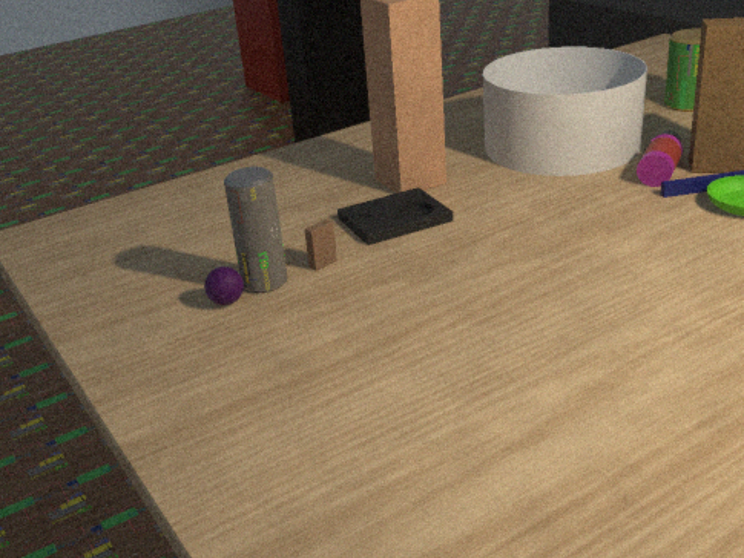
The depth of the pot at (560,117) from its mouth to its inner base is 109 millimetres.
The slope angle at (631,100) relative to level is 89°.
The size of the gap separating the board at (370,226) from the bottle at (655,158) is 251 millimetres.
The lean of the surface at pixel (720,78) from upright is 0°.
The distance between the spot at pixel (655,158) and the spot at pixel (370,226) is 375 millimetres.
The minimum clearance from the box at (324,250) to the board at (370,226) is 50 millimetres.
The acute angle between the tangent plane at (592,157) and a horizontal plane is 89°.
